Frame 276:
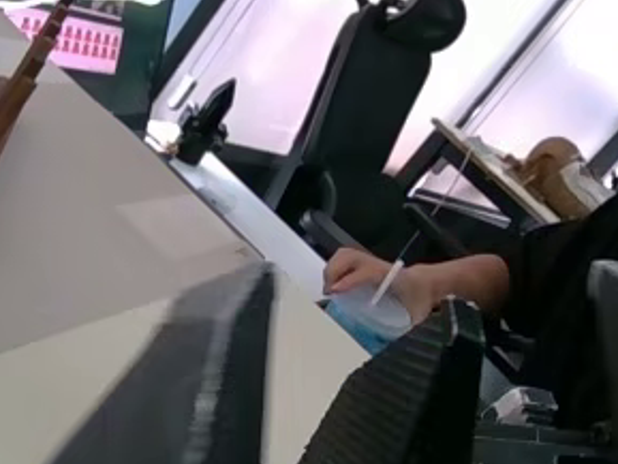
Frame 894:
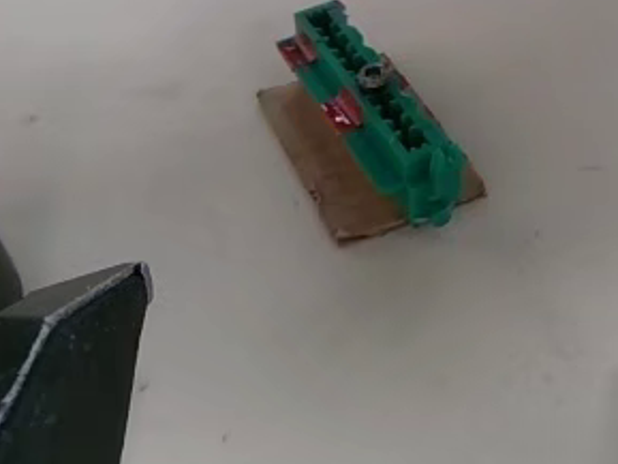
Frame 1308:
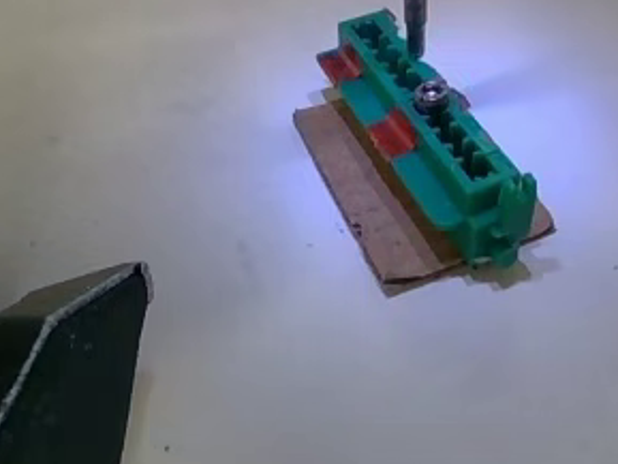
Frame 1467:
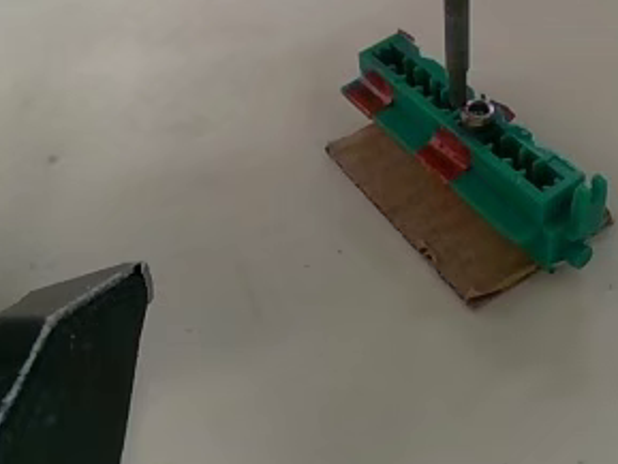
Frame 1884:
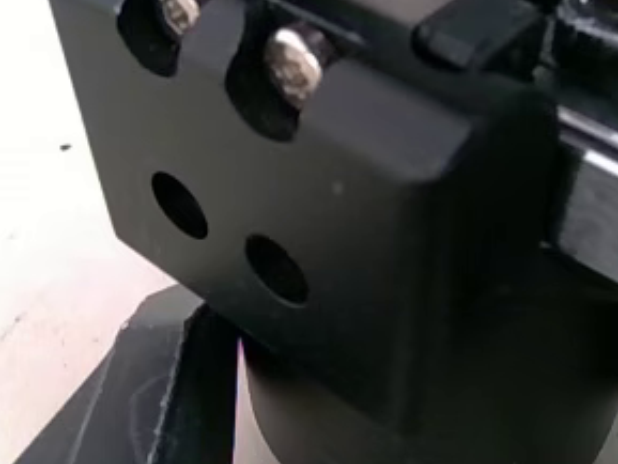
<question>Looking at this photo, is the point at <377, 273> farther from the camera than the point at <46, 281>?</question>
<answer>No</answer>
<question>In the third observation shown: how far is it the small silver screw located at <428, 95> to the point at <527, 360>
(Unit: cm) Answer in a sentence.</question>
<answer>The distance from the small silver screw located at <428, 95> to the point at <527, 360> is 4.3 centimetres.</answer>
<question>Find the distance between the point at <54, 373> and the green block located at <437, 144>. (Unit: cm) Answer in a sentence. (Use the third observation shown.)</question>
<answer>The estimated distance from the green block located at <437, 144> to the point at <54, 373> is 6.4 centimetres.</answer>
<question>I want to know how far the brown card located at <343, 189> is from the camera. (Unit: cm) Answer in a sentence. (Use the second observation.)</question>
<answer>The brown card located at <343, 189> sits 14.5 centimetres from the camera.</answer>
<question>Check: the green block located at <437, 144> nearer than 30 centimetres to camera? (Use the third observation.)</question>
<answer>Yes</answer>
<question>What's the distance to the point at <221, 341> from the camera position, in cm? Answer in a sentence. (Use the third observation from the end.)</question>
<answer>Measured from the camera, the point at <221, 341> is 11.5 centimetres away.</answer>
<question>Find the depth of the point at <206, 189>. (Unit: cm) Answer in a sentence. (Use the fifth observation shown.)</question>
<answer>The camera depth at the point at <206, 189> is 6.4 centimetres.</answer>
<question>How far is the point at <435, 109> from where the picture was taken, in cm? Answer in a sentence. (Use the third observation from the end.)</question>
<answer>The point at <435, 109> sits 12.5 centimetres from the camera.</answer>
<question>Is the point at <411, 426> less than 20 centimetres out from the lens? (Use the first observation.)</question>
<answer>Yes</answer>
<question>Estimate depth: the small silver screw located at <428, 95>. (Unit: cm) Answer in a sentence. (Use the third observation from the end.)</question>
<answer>The estimated depth of the small silver screw located at <428, 95> from the camera is 12.5 centimetres.</answer>
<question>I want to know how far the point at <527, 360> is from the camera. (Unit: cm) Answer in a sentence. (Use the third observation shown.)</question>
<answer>The distance from the camera to the point at <527, 360> is 10.6 centimetres.</answer>
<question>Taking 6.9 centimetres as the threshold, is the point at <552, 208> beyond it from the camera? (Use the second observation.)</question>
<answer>Yes</answer>
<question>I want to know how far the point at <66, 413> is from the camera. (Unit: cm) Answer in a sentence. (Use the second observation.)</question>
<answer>The range from the camera to the point at <66, 413> is 7.9 centimetres.</answer>
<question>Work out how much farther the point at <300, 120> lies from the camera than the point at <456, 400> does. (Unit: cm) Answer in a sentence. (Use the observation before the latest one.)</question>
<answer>The front-to-back separation from the point at <456, 400> back to the point at <300, 120> is 3.7 centimetres.</answer>
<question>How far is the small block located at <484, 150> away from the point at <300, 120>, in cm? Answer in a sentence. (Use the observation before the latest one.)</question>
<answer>As the crow flies, the small block located at <484, 150> to the point at <300, 120> is 3.5 centimetres.</answer>
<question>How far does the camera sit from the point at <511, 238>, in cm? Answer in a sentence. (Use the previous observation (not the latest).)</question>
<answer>The point at <511, 238> is at a depth of 12.0 centimetres.</answer>
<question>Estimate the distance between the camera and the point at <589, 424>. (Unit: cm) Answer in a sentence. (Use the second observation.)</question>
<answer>The camera sees the point at <589, 424> at a depth of 11.3 centimetres.</answer>
